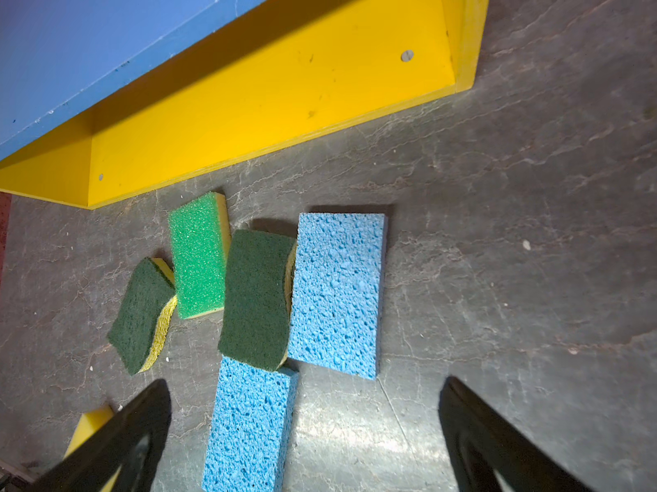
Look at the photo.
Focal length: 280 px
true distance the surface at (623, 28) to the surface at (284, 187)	258 mm
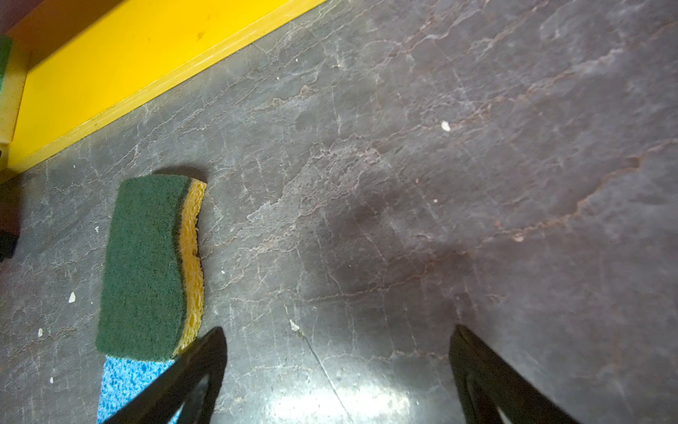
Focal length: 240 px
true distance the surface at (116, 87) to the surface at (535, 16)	319 mm
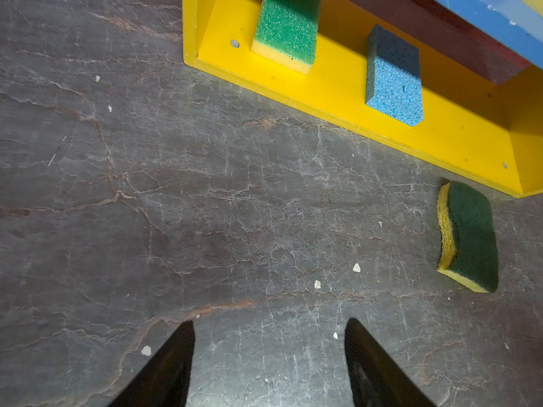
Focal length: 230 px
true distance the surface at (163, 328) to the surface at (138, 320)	18 mm
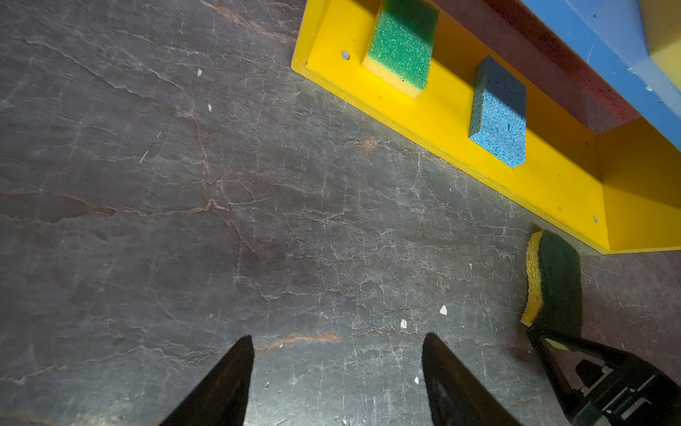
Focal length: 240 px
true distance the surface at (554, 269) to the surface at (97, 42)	469 mm
